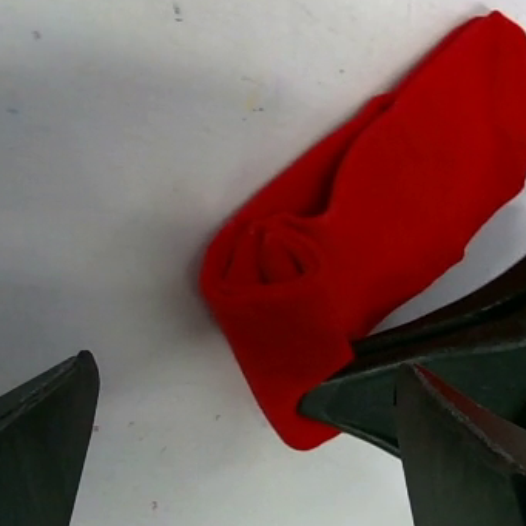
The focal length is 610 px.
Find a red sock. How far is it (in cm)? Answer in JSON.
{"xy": [349, 235], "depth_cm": 20.0}
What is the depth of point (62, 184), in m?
0.15
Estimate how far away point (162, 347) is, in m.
0.18
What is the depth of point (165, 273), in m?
0.17
